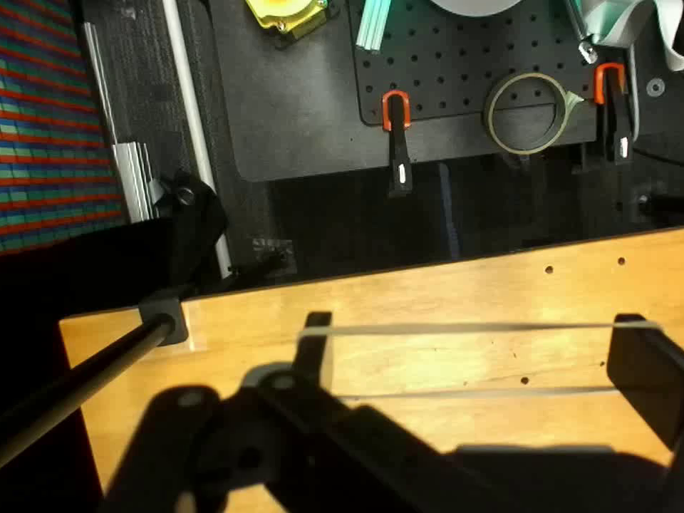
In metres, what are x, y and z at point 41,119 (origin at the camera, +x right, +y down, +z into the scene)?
(-0.636, -0.292, 1.156)

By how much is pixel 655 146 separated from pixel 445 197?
626 millimetres

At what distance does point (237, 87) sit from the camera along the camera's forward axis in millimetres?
572

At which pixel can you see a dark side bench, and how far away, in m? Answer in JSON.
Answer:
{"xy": [308, 128], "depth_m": 0.575}

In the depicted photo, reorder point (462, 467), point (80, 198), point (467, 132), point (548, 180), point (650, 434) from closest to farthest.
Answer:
point (462, 467) < point (467, 132) < point (650, 434) < point (80, 198) < point (548, 180)

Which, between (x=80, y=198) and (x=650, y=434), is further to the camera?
(x=80, y=198)

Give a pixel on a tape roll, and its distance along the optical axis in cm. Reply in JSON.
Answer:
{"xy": [529, 147], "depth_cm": 55.5}

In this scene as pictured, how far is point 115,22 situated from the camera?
4.912ft

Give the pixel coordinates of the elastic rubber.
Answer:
[443, 329]

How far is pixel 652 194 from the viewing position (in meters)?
1.510

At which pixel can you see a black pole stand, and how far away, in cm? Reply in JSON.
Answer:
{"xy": [58, 405], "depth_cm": 38.9}

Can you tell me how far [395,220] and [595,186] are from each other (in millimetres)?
604

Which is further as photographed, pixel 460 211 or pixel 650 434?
pixel 460 211

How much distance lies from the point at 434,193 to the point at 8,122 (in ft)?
3.433

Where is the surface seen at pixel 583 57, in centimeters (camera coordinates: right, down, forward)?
(25.3, -20.9, 53.6)

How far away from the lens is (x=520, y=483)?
85 millimetres

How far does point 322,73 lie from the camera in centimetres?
56.4

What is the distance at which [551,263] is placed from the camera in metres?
0.577

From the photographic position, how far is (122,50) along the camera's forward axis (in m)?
1.513

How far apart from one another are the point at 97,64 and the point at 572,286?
1421 millimetres

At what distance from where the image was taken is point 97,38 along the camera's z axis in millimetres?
1508
